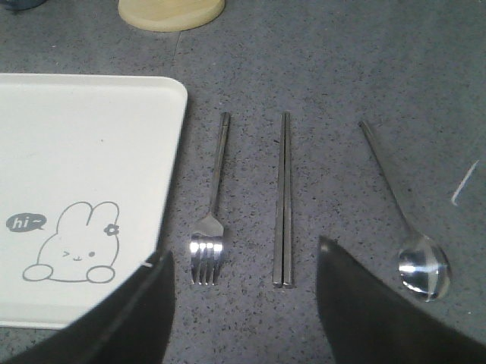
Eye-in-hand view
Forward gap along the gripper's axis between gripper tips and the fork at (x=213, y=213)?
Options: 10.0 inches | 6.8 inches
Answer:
6.8 inches
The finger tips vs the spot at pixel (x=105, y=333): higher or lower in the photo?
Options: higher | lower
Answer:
higher
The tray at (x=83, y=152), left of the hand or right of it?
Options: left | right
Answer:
left
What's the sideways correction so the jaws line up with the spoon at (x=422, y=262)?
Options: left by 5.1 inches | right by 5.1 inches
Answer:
right by 5.1 inches
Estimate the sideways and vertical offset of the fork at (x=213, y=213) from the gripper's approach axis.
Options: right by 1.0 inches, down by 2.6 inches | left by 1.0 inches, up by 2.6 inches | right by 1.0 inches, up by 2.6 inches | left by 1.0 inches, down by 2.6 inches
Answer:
left by 1.0 inches, down by 2.6 inches
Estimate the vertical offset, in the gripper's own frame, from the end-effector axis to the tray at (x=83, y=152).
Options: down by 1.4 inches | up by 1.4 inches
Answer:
down by 1.4 inches
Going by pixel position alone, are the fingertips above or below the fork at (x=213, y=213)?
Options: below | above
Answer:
below
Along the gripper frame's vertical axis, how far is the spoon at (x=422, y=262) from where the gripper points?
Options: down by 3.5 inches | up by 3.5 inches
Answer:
down by 3.5 inches
